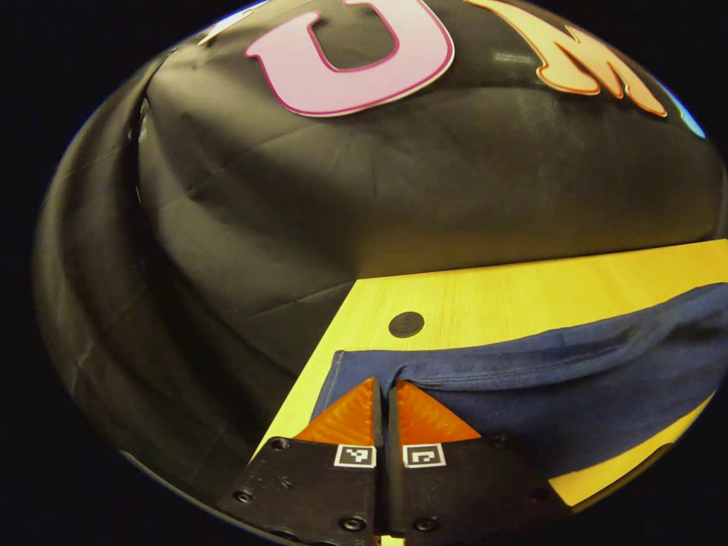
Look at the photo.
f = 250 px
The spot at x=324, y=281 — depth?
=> 486 millimetres
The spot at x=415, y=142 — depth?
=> 273 millimetres
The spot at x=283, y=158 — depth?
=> 329 millimetres
